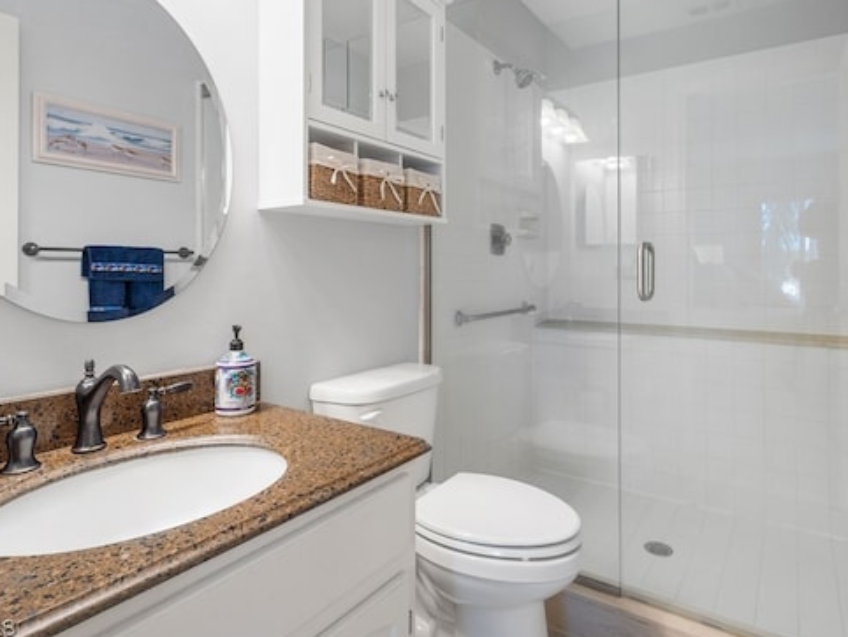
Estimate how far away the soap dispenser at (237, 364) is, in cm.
121.1
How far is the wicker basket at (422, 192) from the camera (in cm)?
164.2
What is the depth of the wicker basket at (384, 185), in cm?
149.1
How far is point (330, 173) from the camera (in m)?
1.35
